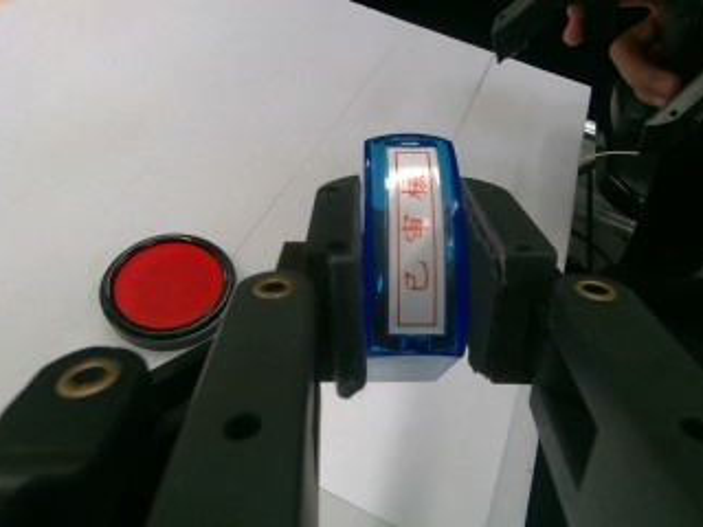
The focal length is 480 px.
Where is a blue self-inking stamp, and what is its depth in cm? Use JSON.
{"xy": [416, 286], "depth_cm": 10.1}
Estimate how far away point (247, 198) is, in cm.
31.6
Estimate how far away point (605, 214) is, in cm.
94.8
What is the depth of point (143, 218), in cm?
29.2
